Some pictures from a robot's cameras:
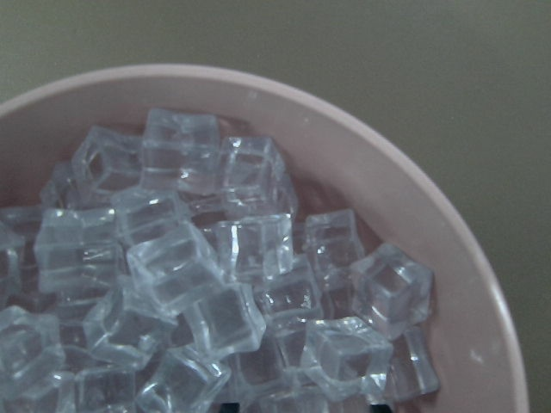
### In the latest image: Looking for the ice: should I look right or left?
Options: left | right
right

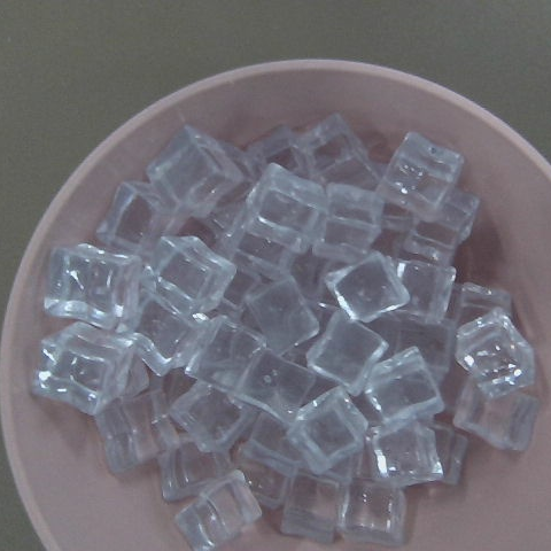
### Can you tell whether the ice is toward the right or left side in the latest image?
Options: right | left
left

